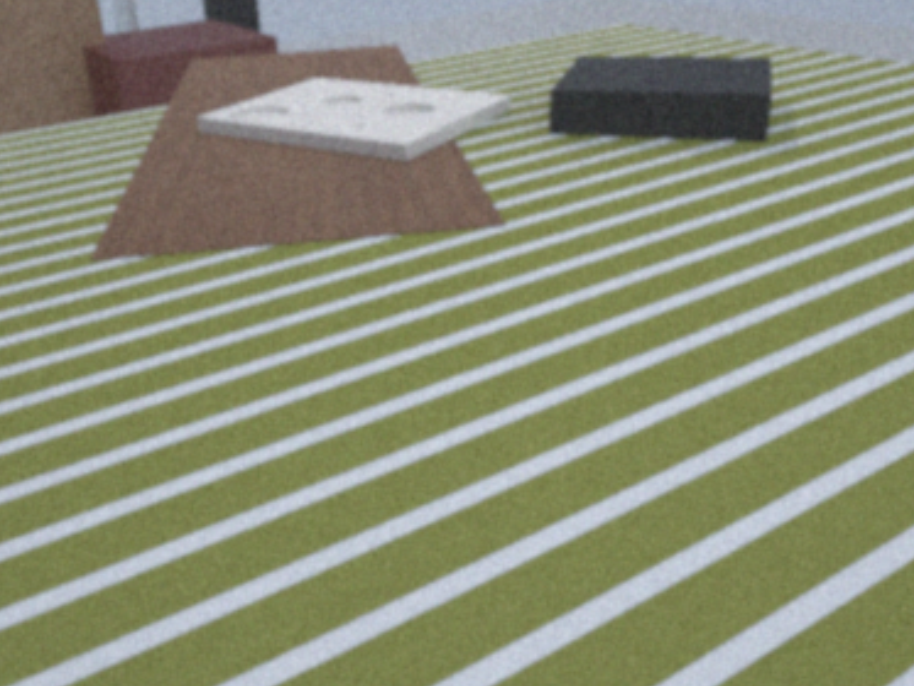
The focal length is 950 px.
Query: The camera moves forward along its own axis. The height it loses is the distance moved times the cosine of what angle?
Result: approx. 62 degrees
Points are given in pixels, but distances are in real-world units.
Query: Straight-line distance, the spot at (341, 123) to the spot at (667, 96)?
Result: approx. 217 mm
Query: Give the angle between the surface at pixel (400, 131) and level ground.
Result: approx. 1 degree
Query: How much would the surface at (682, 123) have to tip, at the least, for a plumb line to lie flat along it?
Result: approx. 0 degrees
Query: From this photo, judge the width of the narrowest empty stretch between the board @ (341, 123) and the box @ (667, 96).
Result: approx. 40 mm
